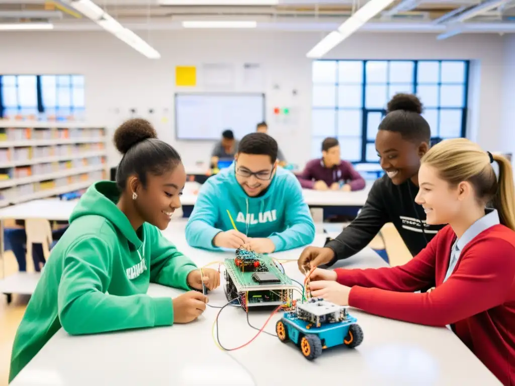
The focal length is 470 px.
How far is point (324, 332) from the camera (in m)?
1.109
